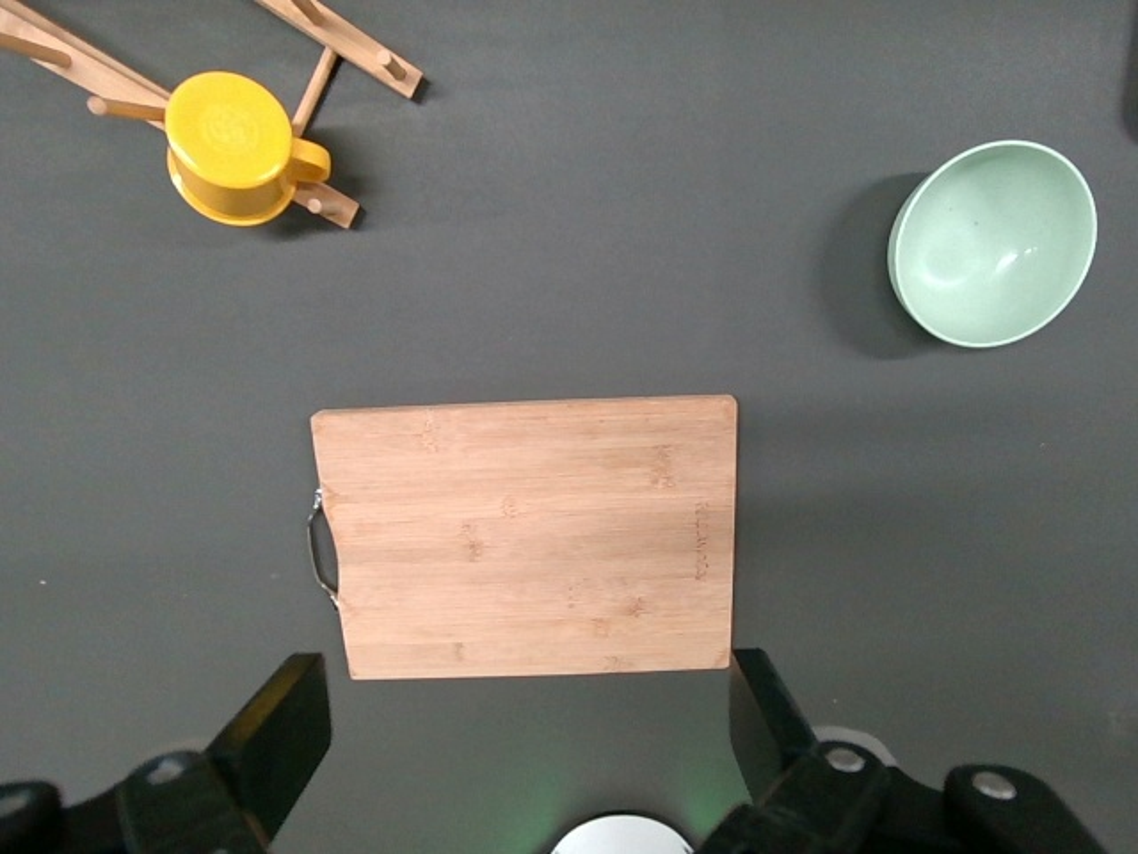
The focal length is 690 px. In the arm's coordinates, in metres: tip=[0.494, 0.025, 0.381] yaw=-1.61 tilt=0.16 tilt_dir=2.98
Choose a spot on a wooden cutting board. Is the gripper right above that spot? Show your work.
Wooden cutting board: pixel (525, 534)
Going straight down, the gripper lands at: (570, 393)
Error right in the picture ≈ -0.039 m
Error up in the picture ≈ -0.114 m
Picture right, in the arm's axes = (cos(yaw), sin(yaw)) = (cos(-1.61), sin(-1.61)) = (-0.039, -0.999)
Picture up, in the arm's axes = (-sin(yaw), cos(yaw)) = (0.999, -0.039)
Move = error right × picture right + error up × picture up = -0.039 × (-0.039, -0.999) + (-0.114) × (0.999, -0.039) = (-0.112, 0.043) m
Target = tip + move = (0.494, 0.025) + (-0.112, 0.043) = (0.382, 0.068) m
Distance to move = √((-0.112)² + 0.043²) = 0.120 m
Lined up (within 0.02 m)? 0.120 ≥ 0.02, so no
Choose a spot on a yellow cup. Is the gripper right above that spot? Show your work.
Yellow cup: pixel (232, 148)
Going straight down, the gripper lands at: (570, 393)
Error right in the picture ≈ -0.189 m
Error up in the picture ≈ 0.169 m
Picture right, in the arm's axes = (cos(yaw), sin(yaw)) = (cos(-1.61), sin(-1.61)) = (-0.039, -0.999)
Picture up, in the arm's axes = (-sin(yaw), cos(yaw)) = (0.999, -0.039)
Move = error right × picture right + error up × picture up = -0.189 × (-0.039, -0.999) + 0.169 × (0.999, -0.039) = (0.176, 0.182) m
Target = tip + move = (0.494, 0.025) + (0.176, 0.182) = (0.670, 0.207) m
Distance to move = √(0.176² + 0.182²) = 0.253 m
Lined up (within 0.02 m)? 0.253 ≥ 0.02, so no
